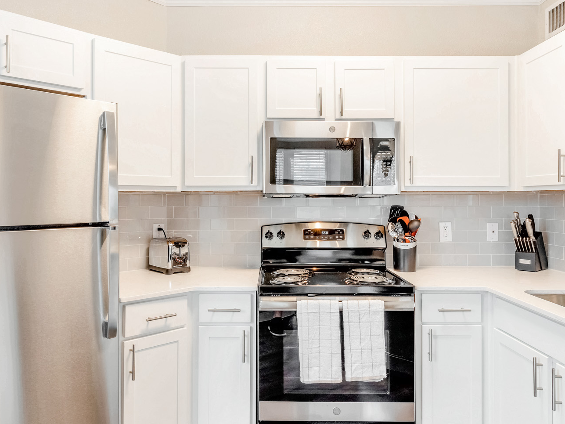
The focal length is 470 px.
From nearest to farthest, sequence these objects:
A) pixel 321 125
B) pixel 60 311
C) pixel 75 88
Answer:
pixel 60 311 → pixel 75 88 → pixel 321 125

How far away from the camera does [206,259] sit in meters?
2.90

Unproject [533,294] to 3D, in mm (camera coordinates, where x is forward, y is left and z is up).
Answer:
(2222, -1152, -377)

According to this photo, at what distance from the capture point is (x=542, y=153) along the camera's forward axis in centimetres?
239

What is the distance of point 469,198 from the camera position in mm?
2931

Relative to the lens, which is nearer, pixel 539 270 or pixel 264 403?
pixel 264 403

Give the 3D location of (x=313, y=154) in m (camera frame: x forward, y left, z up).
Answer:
(2.54, -0.17, 0.31)

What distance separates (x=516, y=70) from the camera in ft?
8.54

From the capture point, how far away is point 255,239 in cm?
292

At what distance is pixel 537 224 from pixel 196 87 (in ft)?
7.19

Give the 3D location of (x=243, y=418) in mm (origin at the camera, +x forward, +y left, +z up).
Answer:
(2382, 194, -1022)

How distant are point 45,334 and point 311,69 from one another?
182 centimetres

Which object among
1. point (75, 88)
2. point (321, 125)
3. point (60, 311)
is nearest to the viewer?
point (60, 311)

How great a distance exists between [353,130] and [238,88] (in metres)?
0.67

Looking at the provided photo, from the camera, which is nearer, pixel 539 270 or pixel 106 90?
pixel 106 90

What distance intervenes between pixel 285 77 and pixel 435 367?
1688 mm

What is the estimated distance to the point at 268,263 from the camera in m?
2.85

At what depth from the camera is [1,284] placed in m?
1.52

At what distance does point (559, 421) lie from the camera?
1.86 m

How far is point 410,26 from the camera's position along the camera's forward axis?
2.88 m

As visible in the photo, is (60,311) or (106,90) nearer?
(60,311)

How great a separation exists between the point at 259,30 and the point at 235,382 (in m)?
2.01

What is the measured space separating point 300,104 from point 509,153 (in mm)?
1183
